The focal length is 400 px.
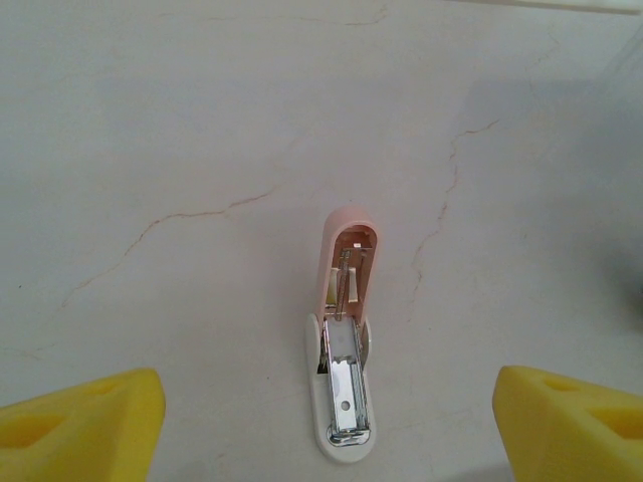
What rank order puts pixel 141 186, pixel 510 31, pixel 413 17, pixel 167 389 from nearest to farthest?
pixel 167 389, pixel 141 186, pixel 413 17, pixel 510 31

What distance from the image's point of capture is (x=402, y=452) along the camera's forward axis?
182 mm

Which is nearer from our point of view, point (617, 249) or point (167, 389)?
point (167, 389)

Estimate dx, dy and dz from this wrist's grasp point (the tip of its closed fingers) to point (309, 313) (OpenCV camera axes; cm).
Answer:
(-0.7, 0.1, 9.8)

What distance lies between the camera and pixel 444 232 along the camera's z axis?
264 mm

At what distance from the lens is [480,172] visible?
30.7 centimetres

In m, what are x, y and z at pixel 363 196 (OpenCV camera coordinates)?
(0.028, -0.030, 0.268)

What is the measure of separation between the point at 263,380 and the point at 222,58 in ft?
0.860

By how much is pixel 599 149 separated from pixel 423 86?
0.562 ft

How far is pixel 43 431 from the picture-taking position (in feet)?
0.237

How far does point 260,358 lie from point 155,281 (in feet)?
0.226

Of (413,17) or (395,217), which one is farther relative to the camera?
(413,17)

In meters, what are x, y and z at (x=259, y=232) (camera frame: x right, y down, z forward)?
(-0.037, -0.005, 0.236)

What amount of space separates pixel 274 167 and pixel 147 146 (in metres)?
0.084

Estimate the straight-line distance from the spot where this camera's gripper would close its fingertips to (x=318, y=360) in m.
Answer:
0.093

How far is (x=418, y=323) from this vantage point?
0.222m

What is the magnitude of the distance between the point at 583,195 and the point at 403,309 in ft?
0.666

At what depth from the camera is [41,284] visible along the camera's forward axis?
0.194 m

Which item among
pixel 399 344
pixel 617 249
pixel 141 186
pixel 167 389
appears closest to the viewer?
pixel 167 389

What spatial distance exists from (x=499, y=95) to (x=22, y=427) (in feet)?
1.368

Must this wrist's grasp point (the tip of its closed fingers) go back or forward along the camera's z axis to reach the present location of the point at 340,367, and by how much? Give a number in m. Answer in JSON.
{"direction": "forward", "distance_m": 0.089}

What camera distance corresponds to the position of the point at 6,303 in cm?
18.5

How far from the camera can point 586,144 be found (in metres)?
0.359

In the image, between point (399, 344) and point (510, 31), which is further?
point (510, 31)

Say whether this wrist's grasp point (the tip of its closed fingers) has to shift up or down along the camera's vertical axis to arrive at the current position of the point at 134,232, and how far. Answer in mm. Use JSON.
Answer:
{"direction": "up", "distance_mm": 39}

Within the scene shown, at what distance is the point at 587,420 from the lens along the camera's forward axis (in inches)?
2.56

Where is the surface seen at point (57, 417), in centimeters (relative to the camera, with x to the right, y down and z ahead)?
(-4.8, 3.2, 7.1)
